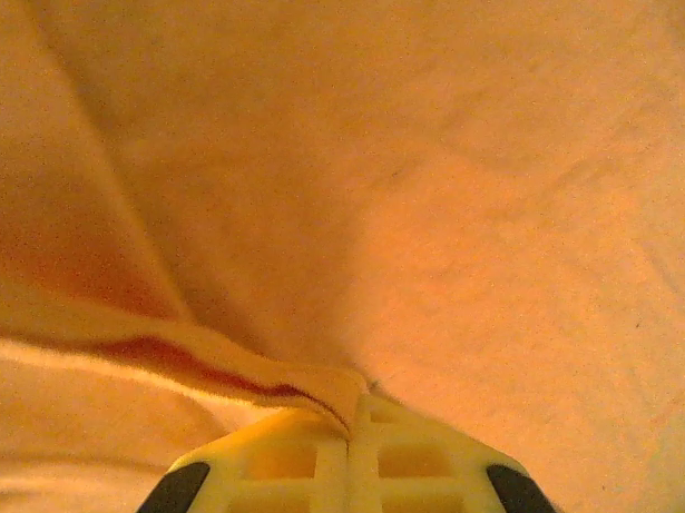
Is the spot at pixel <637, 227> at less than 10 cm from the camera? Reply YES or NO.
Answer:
NO
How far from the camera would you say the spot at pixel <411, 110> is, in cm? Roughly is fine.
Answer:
14 cm
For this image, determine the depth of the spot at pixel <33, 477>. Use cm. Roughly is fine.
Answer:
13 cm
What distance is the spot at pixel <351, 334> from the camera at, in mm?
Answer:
164 mm
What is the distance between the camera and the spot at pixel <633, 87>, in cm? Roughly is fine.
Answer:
18 cm
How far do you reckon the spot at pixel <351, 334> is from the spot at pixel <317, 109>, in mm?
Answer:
81 mm
